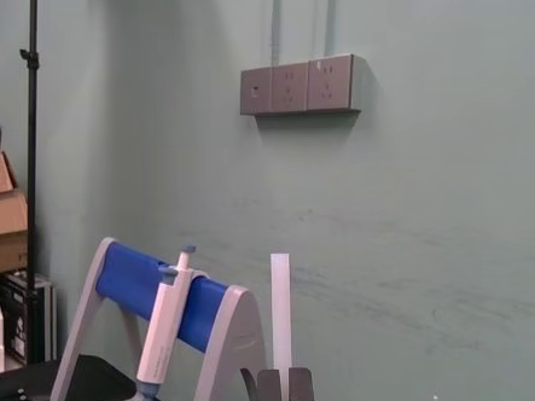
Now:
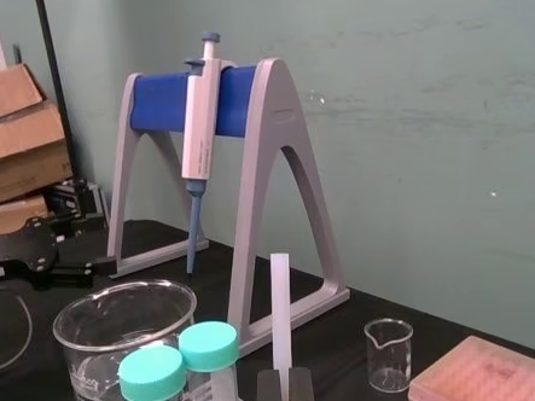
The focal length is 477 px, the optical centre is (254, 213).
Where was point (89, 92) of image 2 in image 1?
[62, 191]
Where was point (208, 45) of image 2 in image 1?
[183, 255]
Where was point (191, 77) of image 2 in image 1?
[162, 285]
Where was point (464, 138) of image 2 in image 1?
[412, 338]
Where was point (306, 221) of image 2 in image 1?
hidden
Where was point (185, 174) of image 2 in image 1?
[140, 376]
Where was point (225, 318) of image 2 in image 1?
out of view
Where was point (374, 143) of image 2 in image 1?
[330, 319]
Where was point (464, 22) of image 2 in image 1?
[421, 235]
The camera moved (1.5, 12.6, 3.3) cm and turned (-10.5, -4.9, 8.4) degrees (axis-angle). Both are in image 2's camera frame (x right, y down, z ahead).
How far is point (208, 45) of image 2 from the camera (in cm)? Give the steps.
In image 1: (183, 255)
Lens distortion: small
Corrected for the turn = (183, 255) rotated by (10.5, 4.9, -8.4) degrees = (225, 174)
Shift in y = 174 - 45 = 129 px
Pixels from centre = 174 - 213 = -39 px
Depth = (focal length * move down - pixels from centre * move ahead) / shift = (477 * 12.6 - (-39) * 3.3) / 129 = (6010.2 - (-128.7)) / 129 = 6138.9 / 129 = 47.6 cm
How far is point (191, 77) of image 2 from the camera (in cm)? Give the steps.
In image 1: (162, 285)
Lens distortion: small
Corrected for the turn = (162, 285) rotated by (10.5, 4.9, -8.4) degrees = (209, 206)
Shift in y = 206 - 77 = 129 px
Pixels from centre = 206 - 213 = -7 px
Depth = (focal length * move down - pixels from centre * move ahead) / shift = (477 * 12.6 - (-7) * 3.3) / 129 = (6010.2 - (-23.1)) / 129 = 6033.3 / 129 = 46.8 cm
